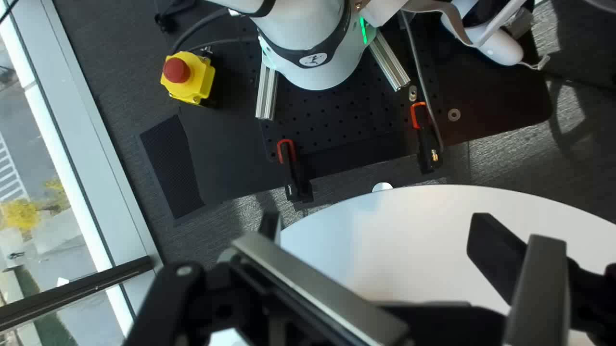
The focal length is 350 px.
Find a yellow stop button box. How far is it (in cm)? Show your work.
Location: (192, 81)
Edges: (183, 101), (193, 53)
Span in pixels = √((193 - 183)² + (101 - 53)²) = 49 px
Physical span ≈ 8.4 cm
Distance from the camera = focal length · physical span / span in pixels = 350 · 8.4 / 49 = 60.0 cm
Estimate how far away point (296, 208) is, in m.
1.417
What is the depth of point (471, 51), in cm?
55.8
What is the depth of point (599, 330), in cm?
11.3
